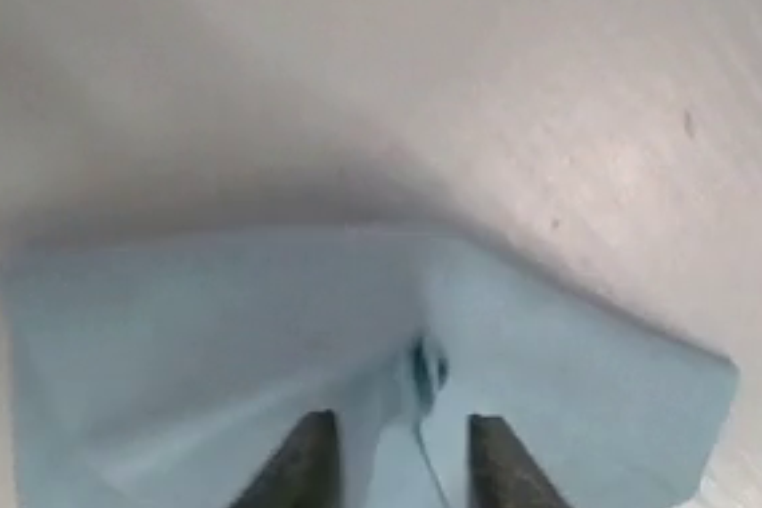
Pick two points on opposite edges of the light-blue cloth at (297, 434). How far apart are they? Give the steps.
Real size ≈ 12.4 cm
Endpoints: (17, 441), (720, 425)
Size in pixels = √((720 − 17)² + (441 − 425)²) = 703 px
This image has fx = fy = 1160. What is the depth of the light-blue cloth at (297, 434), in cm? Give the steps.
Distance = focal length × real size / size in pixels = 1160 × 12.4 / 703 = 20.5 cm
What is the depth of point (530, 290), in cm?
19.4
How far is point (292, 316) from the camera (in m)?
0.19
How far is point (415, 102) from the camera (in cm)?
18.1
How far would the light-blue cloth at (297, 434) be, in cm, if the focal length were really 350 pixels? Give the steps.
Distance = focal length × real size / size in pixels = 350 × 12.4 / 703 = 6.2 cm
